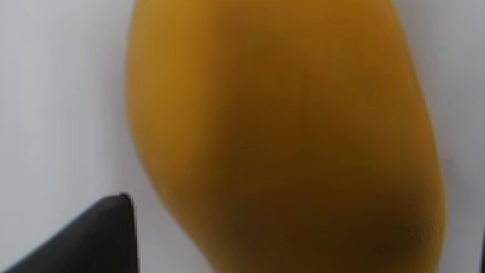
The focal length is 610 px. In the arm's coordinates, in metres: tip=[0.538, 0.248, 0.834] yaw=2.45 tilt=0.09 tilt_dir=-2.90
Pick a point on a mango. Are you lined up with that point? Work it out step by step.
Mango: at (281, 100)
Spot straight below the gripper: (307, 242)
Gap right in the image ≈ -0.005 m
Gap up in the image ≈ 0.031 m
Image right, in the arm's axes = (cos(yaw), sin(yaw)) = (cos(2.45), sin(2.45)) = (-0.770, 0.638)
Image up, in the arm's axes = (-sin(yaw), cos(yaw)) = (-0.638, -0.770)
Move = gap right × image right + gap up × image up = -0.005 × (-0.770, 0.638) + 0.031 × (-0.638, -0.770) = (-0.016, -0.027) m
Goal = tip + move = (0.538, 0.248) + (-0.016, -0.027) = (0.522, 0.221) m
Distance to move = √((-0.016)² + (-0.027)²) = 0.031 m
Lined up (within 0.02 m)? 0.031 ≥ 0.02, so no
